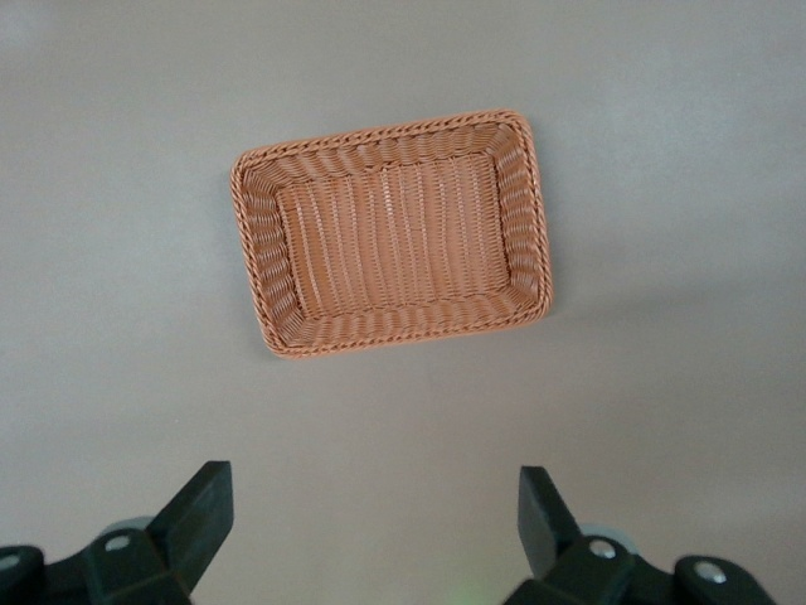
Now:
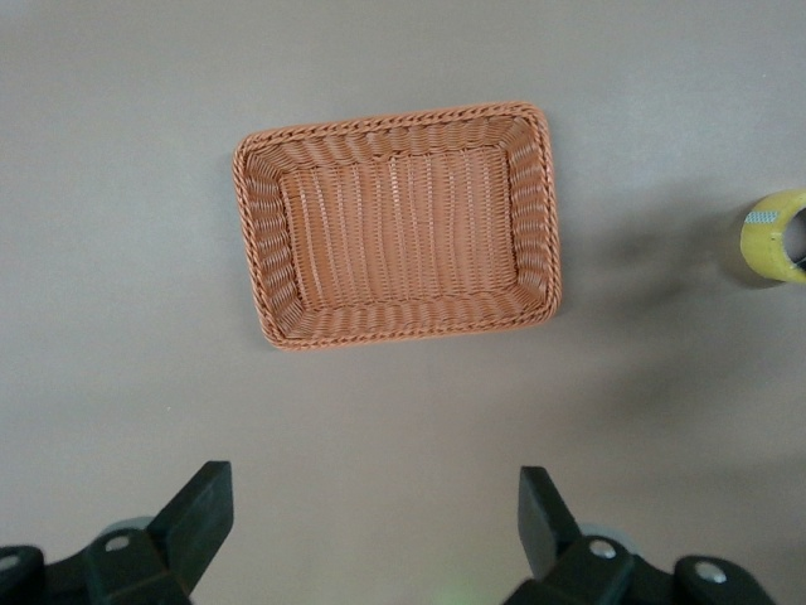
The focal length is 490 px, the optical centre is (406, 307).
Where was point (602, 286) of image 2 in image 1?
[594, 284]
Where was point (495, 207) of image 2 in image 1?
[485, 211]
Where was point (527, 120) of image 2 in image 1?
[510, 126]
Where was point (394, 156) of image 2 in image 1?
[385, 167]
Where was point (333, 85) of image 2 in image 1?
[324, 101]
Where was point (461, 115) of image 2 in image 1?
[447, 124]
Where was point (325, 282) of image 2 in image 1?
[324, 292]
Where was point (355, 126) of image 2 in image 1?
[346, 139]
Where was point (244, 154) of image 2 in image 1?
[241, 170]
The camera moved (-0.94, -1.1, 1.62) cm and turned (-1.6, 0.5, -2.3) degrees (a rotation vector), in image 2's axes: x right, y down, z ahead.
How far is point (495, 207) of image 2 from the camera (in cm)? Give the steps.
Match in image 1: (485, 211)
Lens distortion: small
With the camera's turn undone = (485, 211) rotated by (1.6, -0.5, 2.3) degrees = (485, 200)
Disparity in x = 485 - 495 = -10 px
Pixels from centre = 485 - 406 = 79 px
Depth = (focal length * move right - pixels from centre * move ahead) / disparity = (490 * (-0.94) - 79 * 1.62) / (-10) = (-460.6 - 127.98) / (-10) = -588.58 / (-10) = 58.9 cm
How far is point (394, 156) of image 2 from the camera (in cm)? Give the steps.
Match in image 1: (385, 167)
Lens distortion: small
With the camera's turn undone = (385, 167) rotated by (1.6, -0.5, 2.3) degrees = (386, 151)
Disparity in x = 386 - 394 = -8 px, too small to triangulate
Depth by eye ~ 57.6 cm
